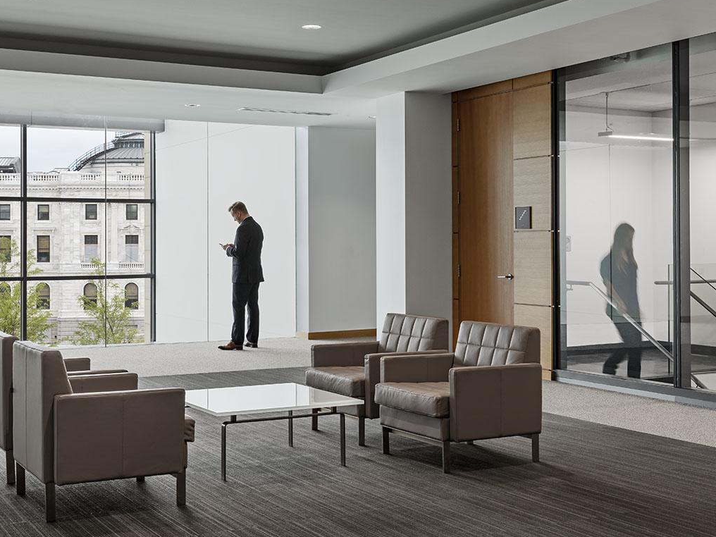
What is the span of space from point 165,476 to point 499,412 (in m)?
1.99

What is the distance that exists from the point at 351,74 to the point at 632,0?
150 inches

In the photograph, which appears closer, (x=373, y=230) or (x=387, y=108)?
(x=387, y=108)

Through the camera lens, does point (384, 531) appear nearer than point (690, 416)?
Yes

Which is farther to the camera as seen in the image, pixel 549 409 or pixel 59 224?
pixel 59 224

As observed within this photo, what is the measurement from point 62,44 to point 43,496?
211 inches

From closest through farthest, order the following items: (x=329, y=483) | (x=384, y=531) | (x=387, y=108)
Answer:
(x=384, y=531) → (x=329, y=483) → (x=387, y=108)

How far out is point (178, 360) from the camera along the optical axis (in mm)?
11091

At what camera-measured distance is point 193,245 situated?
13475 mm

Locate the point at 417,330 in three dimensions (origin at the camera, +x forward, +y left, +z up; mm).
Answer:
(6954, -439, -455)

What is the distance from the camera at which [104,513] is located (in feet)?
15.5

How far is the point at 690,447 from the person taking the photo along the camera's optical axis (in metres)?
6.14

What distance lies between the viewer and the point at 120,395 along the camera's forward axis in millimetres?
4678

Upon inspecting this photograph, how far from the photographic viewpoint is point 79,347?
1246 centimetres

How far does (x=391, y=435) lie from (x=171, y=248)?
7432 mm

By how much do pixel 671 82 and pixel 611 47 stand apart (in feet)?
1.90

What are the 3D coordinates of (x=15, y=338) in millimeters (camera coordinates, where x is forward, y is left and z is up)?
(5233, 1882, -385)

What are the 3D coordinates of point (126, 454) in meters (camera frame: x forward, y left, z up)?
(4.68, 1.14, -0.91)

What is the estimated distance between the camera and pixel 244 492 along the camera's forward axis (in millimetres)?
5100

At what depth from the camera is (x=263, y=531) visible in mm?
4400

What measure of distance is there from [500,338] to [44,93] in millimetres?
6129

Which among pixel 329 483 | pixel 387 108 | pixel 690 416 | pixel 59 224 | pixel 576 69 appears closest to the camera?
pixel 329 483

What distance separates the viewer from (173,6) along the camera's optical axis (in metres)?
7.70
